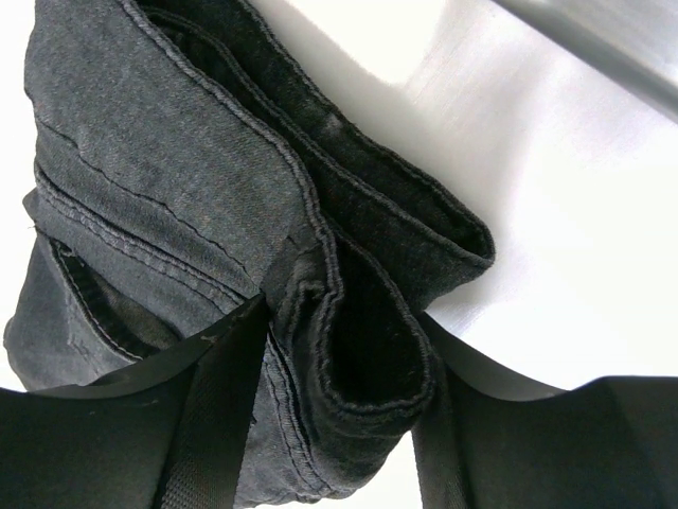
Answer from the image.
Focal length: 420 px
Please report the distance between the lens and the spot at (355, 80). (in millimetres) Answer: 128 mm
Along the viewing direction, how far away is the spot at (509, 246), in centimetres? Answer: 13.1 cm
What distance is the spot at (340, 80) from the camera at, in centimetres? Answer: 13.0 cm
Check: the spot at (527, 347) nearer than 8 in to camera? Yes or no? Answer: yes
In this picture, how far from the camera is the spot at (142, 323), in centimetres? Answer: 15.8 cm
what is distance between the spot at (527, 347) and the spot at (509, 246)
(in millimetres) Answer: 41 mm
